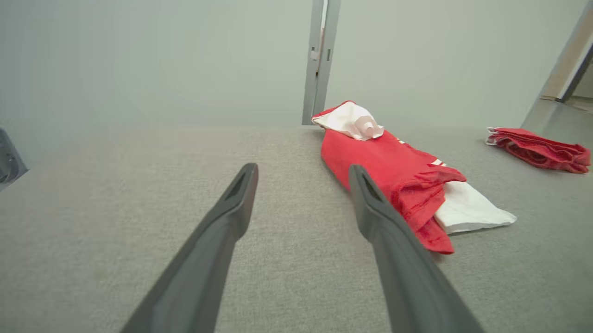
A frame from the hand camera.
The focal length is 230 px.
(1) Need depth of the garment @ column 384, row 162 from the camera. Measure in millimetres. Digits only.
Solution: 281
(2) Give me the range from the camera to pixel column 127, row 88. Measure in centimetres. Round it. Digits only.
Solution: 68
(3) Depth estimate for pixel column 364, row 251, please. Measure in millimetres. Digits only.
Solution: 228
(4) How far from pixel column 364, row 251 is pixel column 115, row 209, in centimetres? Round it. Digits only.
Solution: 28
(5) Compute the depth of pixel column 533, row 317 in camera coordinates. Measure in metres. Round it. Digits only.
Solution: 0.19
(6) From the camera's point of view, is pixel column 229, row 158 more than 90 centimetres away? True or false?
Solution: False.
